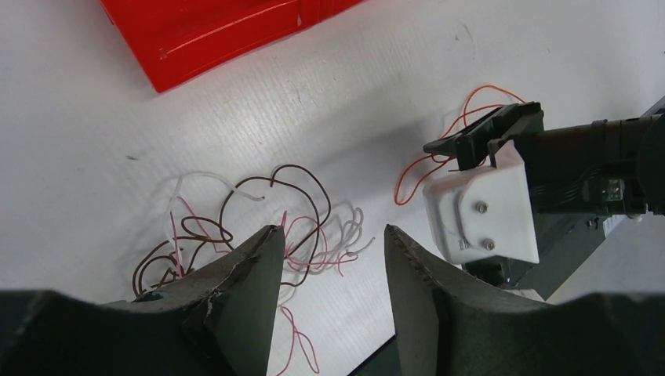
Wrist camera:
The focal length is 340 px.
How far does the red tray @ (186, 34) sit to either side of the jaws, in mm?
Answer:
87 mm left, roughly.
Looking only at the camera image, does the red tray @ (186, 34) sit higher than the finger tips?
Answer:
Yes.
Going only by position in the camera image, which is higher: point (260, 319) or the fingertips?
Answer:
In the camera image, the fingertips appear higher than point (260, 319).
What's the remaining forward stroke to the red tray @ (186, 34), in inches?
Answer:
It's 4.4 in.
